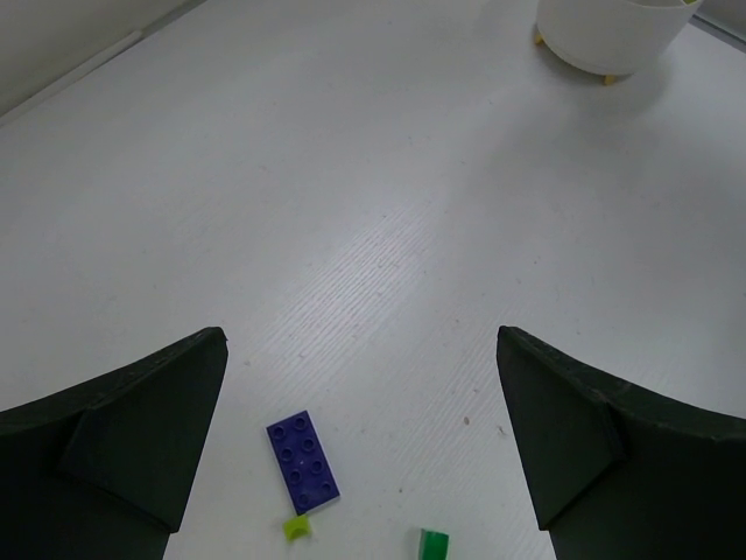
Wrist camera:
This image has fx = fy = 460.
Input: am i left of the small bright green brick at (434, 543)
(Y/N)
Output: Y.
